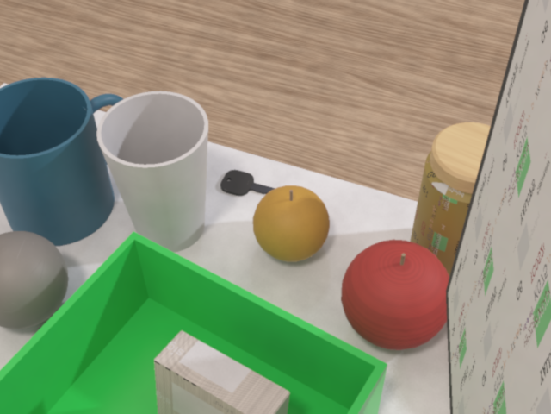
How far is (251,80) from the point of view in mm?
1826

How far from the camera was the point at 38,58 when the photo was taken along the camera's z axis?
1.896 m

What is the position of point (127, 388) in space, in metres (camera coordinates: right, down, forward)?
(-0.104, 0.128, 0.534)

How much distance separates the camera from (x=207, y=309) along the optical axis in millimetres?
540

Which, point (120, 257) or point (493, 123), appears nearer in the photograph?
point (493, 123)

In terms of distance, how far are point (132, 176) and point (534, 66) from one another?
1.051ft

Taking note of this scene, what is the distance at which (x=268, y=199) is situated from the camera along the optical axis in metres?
0.585

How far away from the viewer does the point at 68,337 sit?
1.662 feet

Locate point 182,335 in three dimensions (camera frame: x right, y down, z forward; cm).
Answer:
(-5.9, 8.1, 48.0)

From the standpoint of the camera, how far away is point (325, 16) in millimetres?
1994

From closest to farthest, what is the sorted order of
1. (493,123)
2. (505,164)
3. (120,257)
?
(505,164), (493,123), (120,257)

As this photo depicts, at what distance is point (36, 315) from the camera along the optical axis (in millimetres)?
538

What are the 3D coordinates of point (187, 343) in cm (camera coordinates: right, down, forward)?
(-5.6, 8.6, 47.5)

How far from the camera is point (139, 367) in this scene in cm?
54.4

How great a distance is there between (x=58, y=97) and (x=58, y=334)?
213 mm

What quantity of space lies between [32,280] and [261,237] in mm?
171

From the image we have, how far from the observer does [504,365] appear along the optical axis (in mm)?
296

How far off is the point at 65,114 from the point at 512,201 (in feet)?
1.407

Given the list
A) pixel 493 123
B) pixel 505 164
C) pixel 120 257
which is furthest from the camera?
pixel 120 257

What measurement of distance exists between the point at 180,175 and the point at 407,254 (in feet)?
0.557

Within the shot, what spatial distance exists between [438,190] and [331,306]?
0.126 metres

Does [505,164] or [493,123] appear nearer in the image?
[505,164]
